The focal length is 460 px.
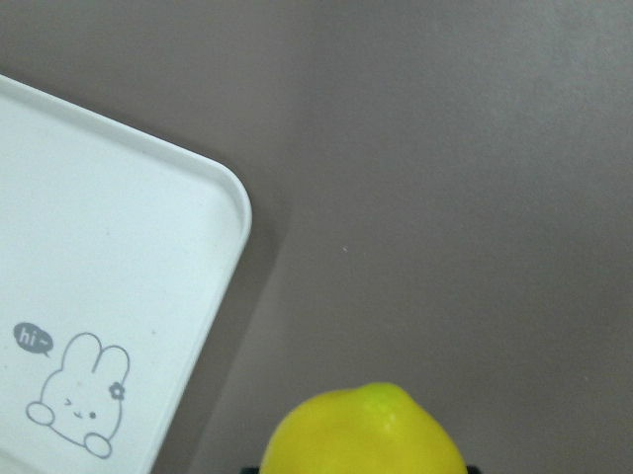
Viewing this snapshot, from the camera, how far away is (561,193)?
247 millimetres

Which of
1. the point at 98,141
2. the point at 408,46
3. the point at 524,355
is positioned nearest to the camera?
the point at 524,355

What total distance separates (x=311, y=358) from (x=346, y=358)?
0.02 m

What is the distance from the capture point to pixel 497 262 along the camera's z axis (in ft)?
0.81

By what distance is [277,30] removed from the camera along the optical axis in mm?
278

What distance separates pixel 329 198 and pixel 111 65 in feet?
0.54

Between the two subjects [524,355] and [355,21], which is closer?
[524,355]

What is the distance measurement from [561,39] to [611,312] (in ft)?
0.49

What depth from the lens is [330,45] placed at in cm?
27.2

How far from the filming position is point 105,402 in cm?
26.7

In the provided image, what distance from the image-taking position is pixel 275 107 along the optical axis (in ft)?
0.90

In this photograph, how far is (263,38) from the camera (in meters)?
0.28

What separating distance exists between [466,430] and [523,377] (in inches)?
1.62

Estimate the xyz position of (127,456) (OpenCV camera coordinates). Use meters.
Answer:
(-0.110, 0.128, 0.263)

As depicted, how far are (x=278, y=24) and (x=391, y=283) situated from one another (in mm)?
170

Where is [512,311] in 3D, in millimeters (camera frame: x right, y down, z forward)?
(105, 41, 245)

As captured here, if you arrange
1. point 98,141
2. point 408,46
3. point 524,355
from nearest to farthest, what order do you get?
point 524,355 → point 408,46 → point 98,141

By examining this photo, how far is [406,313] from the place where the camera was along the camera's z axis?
25.2 cm

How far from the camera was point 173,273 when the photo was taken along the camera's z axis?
0.884ft

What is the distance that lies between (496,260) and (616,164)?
0.268ft

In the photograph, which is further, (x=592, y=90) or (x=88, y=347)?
(x=88, y=347)

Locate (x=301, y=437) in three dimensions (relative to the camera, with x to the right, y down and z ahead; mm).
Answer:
(-5, 63, 142)

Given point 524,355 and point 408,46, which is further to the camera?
point 408,46
